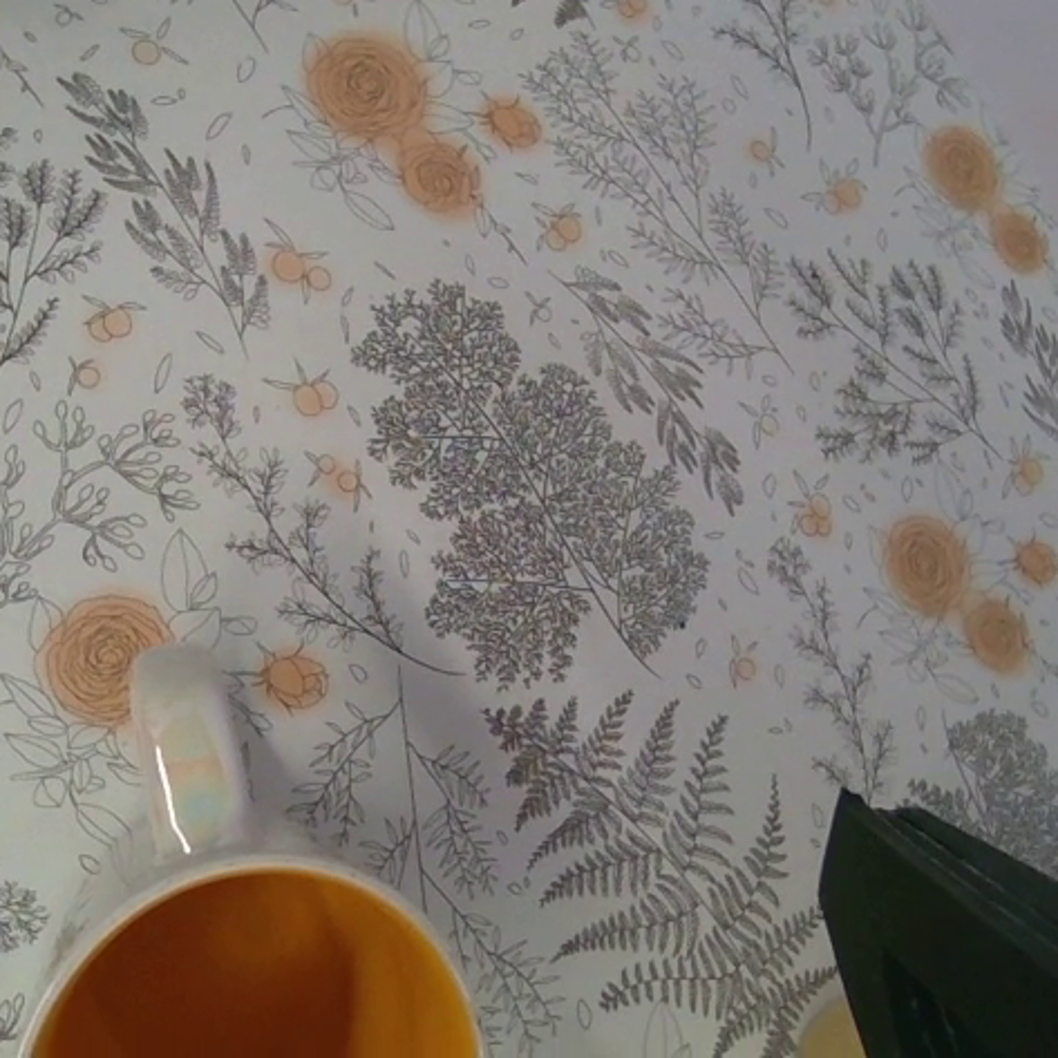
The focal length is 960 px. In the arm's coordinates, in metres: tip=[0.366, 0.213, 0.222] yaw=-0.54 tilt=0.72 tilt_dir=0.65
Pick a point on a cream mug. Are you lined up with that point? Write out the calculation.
Cream mug: pixel (249, 951)
Going straight down, the gripper lands at: (223, 786)
Error right in the picture: about 0.008 m
Error up in the picture: about -0.046 m
Picture right, in the arm's axes = (cos(yaw), sin(yaw)) = (cos(-0.54), sin(-0.54)) = (0.858, -0.514)
Picture up, in the arm's axes = (-sin(yaw), cos(yaw)) = (0.514, 0.858)
Move = error right * picture right + error up * picture up = 0.008 * (0.858, -0.514) + (-0.046) * (0.514, 0.858) = (-0.017, -0.044) m
Goal = tip + move = (0.366, 0.213) + (-0.017, -0.044) = (0.349, 0.169) m
Distance to move = sqrt((-0.017)^2 + (-0.044)^2) = 0.047 m
Lined up (within 0.02 m)? 0.047 >= 0.02, so no
